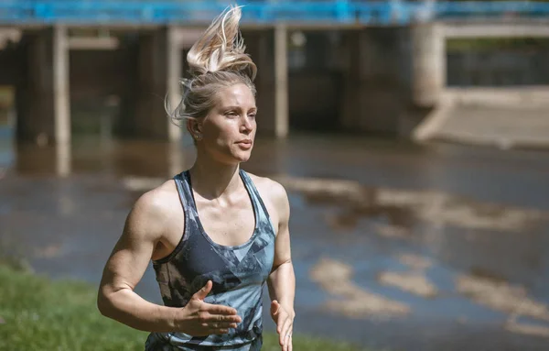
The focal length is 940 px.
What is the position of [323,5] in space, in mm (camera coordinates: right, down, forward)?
(1897, -6594, 36281)

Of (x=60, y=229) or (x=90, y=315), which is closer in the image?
(x=90, y=315)

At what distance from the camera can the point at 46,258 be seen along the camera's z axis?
46.6 feet

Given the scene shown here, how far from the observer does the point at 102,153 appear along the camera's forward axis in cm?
3019

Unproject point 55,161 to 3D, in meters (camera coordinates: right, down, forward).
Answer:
(-6.41, -0.40, 27.39)

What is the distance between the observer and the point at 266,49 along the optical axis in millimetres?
34000

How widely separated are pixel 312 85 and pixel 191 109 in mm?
34972

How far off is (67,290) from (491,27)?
89.6ft

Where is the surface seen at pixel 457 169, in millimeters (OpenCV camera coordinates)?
(5020, -176, 25750)

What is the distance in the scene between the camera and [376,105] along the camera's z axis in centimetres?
3553

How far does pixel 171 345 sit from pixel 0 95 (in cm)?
5245

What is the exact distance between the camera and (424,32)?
3362 centimetres

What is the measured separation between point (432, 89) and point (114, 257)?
30605 millimetres

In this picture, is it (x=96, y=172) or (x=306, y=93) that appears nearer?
(x=96, y=172)

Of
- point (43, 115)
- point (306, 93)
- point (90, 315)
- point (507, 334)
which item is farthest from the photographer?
point (306, 93)

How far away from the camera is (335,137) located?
114 feet

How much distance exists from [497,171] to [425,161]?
2886 mm

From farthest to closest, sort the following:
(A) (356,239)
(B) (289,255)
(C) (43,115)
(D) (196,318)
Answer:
(C) (43,115) > (A) (356,239) > (B) (289,255) > (D) (196,318)

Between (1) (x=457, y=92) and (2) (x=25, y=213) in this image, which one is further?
(1) (x=457, y=92)

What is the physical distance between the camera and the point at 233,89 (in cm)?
359

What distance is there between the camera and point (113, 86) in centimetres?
3434

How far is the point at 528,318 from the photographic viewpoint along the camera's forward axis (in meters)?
11.3

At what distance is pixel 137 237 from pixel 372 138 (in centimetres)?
3091
